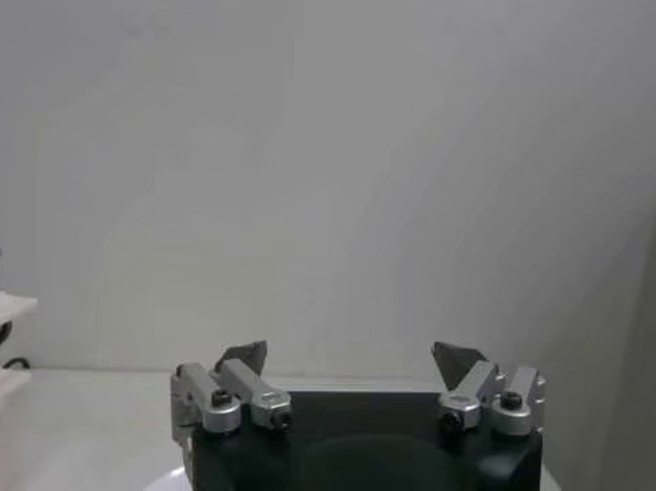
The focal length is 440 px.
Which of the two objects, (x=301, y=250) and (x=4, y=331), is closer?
(x=4, y=331)

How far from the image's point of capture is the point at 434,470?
0.122 m

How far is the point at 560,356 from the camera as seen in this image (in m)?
0.631

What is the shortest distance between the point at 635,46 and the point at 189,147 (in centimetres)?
58.5

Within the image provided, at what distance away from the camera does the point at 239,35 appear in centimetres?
55.2

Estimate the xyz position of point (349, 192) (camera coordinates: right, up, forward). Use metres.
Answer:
(0.029, 0.071, 0.588)

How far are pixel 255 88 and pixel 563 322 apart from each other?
0.534 meters

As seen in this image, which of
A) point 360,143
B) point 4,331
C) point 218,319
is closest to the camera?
point 4,331

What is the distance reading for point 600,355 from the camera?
2.063 ft

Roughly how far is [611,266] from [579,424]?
24.8 centimetres

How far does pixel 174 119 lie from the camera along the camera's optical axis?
0.576 metres

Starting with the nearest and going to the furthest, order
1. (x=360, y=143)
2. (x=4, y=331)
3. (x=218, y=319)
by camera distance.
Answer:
(x=4, y=331) → (x=360, y=143) → (x=218, y=319)

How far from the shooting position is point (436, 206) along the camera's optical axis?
0.590 m

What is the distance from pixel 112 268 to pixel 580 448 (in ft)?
2.445

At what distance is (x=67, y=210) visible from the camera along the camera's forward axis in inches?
23.81

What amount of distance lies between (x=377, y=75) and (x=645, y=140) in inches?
14.29

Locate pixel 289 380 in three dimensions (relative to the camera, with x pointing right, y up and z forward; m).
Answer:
(-0.055, -0.193, 0.624)

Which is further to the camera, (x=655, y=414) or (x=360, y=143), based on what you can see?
(x=655, y=414)

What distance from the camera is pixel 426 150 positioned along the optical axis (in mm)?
575

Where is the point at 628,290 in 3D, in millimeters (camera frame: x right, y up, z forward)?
(423, -63, 608)

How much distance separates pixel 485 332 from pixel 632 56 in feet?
1.329

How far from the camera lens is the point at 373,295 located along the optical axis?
61.6 cm
